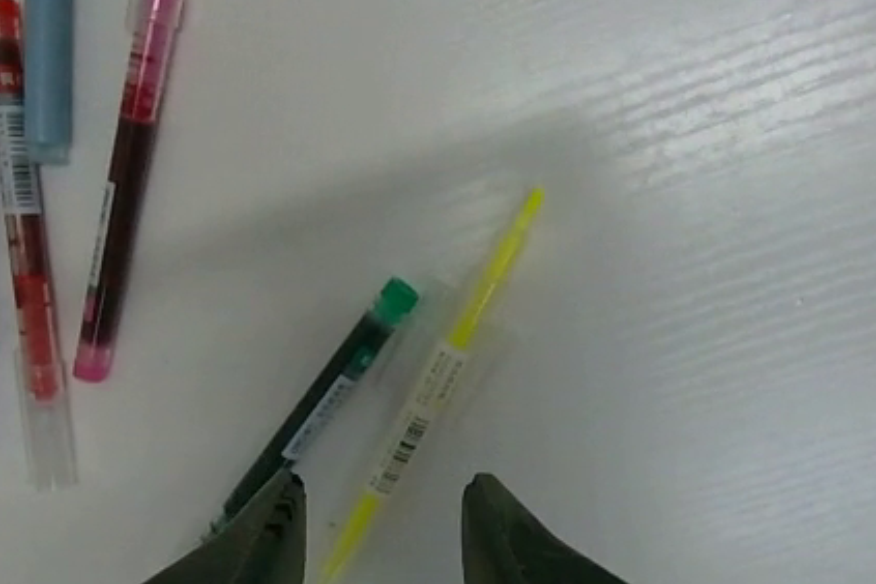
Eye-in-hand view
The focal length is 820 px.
Query: I need the approach-axis distance from the fingertips to the pale blue stick at pixel column 48, row 7. Use a full sentence.
Result: Moving straight along its axis, the tool tip reaches the level of the pale blue stick at pixel column 48, row 7 after 129 millimeters.
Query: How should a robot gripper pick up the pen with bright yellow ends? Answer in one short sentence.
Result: Close the jaws gently across the middle of its barrel, then lift it straight up.
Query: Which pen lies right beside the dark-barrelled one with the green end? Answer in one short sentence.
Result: The yellow pen lies right beside it.
Query: How far are the fingers' ends from the green-capped pen at pixel column 322, row 404? Use a full sentence.
Result: Measured at the fingertips, my distance to the green-capped pen at pixel column 322, row 404 is 75 millimeters.
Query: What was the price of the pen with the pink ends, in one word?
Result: Unknown
